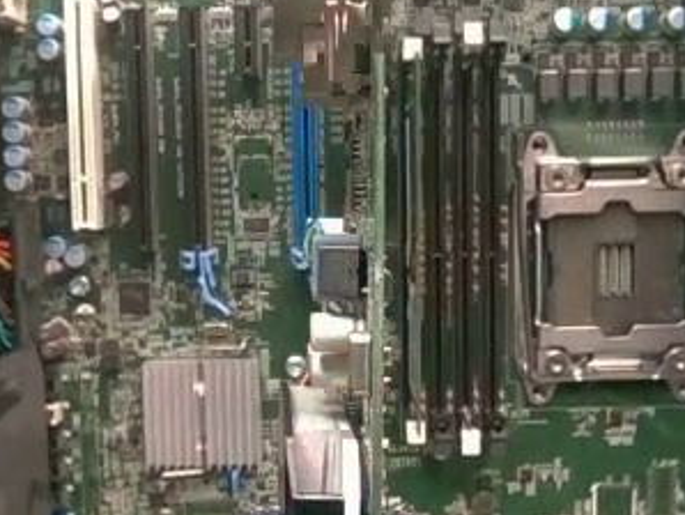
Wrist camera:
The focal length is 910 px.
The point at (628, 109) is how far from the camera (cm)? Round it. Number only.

34

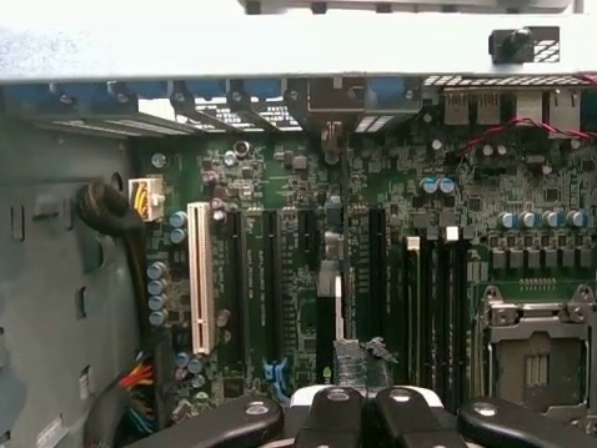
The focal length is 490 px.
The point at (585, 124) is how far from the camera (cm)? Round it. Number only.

27

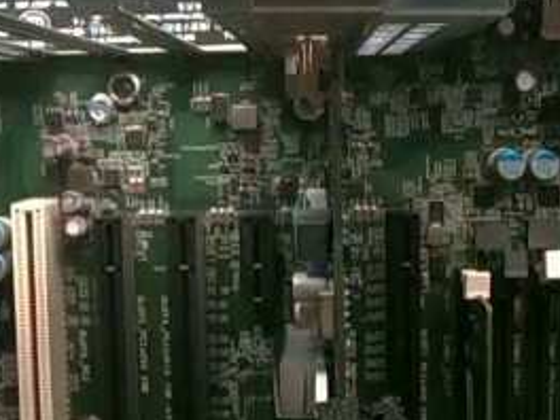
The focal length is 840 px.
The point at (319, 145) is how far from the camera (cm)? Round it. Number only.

24

